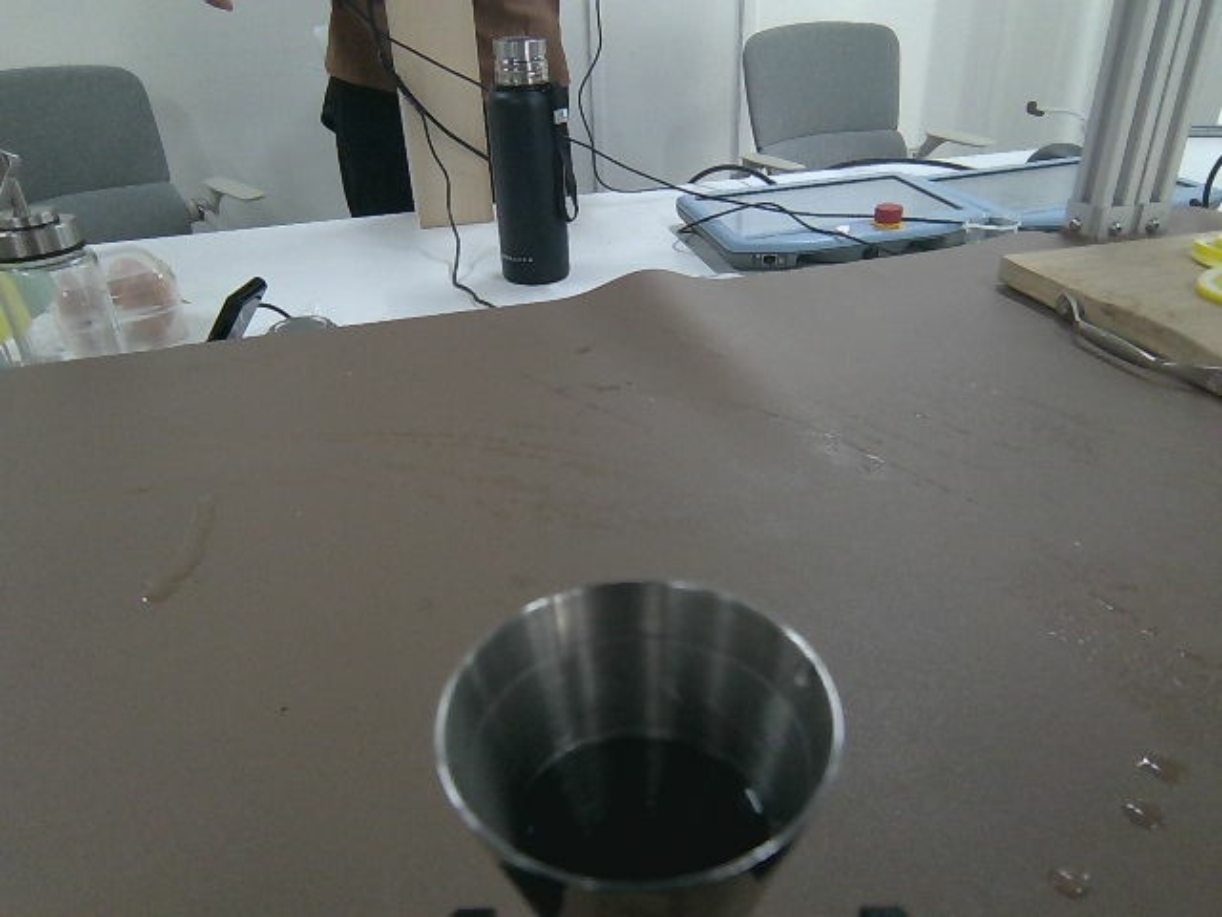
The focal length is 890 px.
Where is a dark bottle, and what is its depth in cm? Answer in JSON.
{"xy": [531, 165], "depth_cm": 84.7}
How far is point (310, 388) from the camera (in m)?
0.459
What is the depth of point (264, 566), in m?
0.326
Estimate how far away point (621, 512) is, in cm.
34.9
